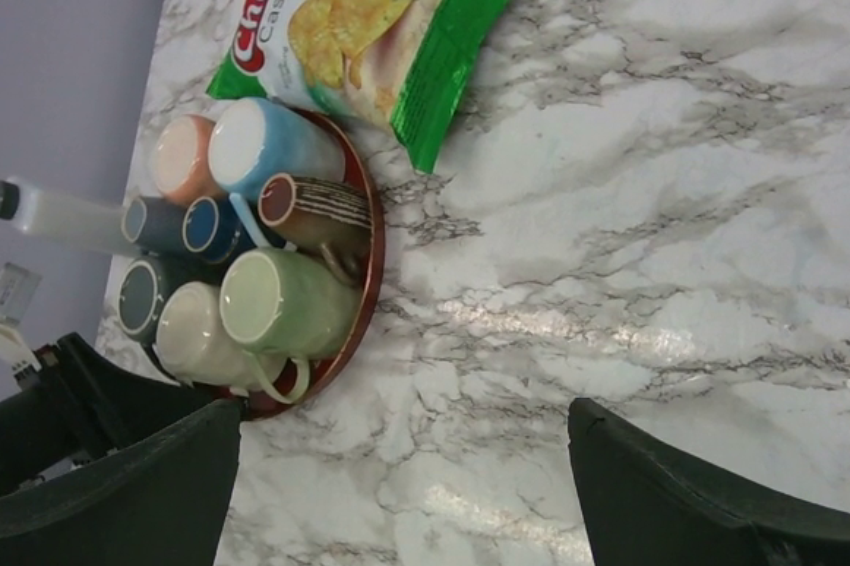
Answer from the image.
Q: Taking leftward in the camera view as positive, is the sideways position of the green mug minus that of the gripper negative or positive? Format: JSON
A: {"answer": "positive"}
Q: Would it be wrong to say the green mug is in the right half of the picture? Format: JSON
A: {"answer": "yes"}
